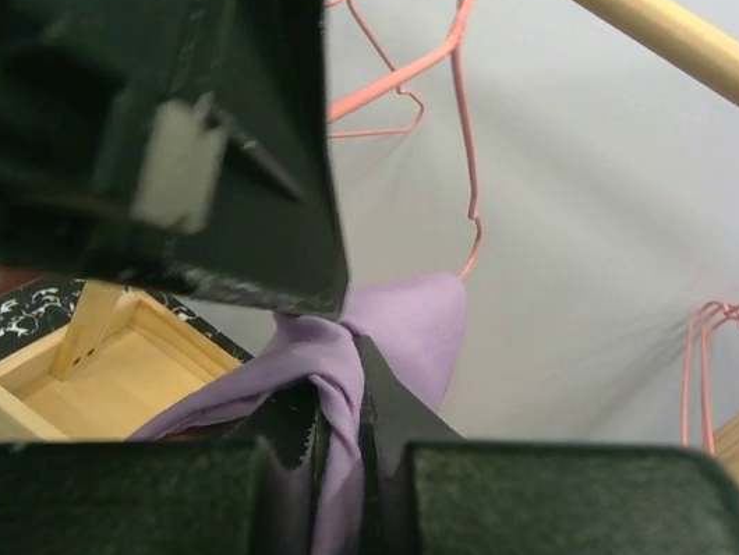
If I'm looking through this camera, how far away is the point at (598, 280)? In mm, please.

608 mm

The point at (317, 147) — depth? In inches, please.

4.4 in

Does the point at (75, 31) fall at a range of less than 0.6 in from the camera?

nope

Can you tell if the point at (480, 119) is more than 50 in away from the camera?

nope

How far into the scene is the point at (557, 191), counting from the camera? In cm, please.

58.9 cm

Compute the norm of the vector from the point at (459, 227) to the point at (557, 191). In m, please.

0.112 m

